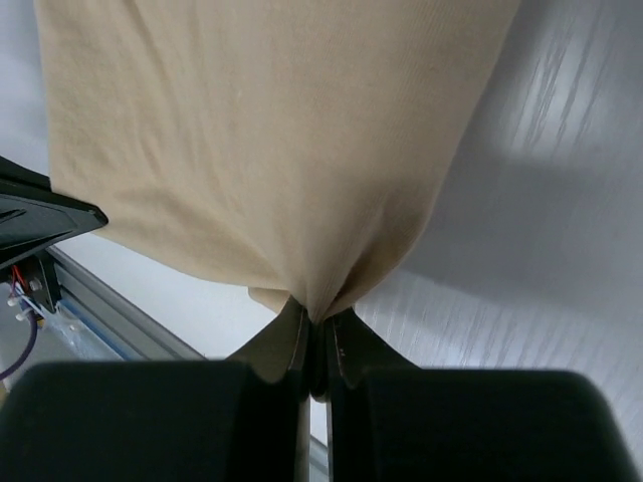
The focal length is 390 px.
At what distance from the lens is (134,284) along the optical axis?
28.5 centimetres

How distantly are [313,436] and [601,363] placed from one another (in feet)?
0.49

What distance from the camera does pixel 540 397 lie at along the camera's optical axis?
32mm

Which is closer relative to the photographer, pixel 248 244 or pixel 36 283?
pixel 248 244

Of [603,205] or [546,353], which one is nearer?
[603,205]

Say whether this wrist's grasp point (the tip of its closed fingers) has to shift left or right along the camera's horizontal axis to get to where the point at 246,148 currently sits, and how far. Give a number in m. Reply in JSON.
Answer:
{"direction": "left", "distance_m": 0.028}

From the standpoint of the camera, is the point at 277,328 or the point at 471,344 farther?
the point at 471,344

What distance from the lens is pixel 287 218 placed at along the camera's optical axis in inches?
5.58

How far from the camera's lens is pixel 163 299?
10.45 inches

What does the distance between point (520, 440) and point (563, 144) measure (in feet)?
0.33

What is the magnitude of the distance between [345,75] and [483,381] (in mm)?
110

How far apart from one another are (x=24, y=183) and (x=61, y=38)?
7.5cm

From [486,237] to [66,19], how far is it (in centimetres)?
21.5

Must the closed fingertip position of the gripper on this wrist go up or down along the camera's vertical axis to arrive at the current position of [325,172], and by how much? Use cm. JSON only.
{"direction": "up", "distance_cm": 4.3}

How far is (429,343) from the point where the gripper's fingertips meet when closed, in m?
0.05

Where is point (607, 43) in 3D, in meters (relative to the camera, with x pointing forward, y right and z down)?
(0.094, 0.069, -0.049)

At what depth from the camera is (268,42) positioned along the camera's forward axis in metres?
0.13

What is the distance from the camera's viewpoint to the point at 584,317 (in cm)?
11.6

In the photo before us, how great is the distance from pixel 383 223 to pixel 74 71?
17.7 cm

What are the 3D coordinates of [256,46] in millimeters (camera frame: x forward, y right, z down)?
(134, -23, -69)

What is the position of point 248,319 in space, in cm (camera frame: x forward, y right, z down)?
(21.5, -4.1, 4.0)

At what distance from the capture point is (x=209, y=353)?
0.827 feet

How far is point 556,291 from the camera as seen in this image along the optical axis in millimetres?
118

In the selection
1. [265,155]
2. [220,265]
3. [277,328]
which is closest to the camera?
[277,328]

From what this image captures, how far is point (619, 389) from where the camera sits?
0.382 ft

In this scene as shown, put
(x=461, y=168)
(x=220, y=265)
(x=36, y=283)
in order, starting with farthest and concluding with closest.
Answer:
(x=36, y=283), (x=220, y=265), (x=461, y=168)

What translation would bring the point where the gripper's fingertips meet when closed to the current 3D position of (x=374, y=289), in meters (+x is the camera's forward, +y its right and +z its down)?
(0.008, 0.022, 0.000)
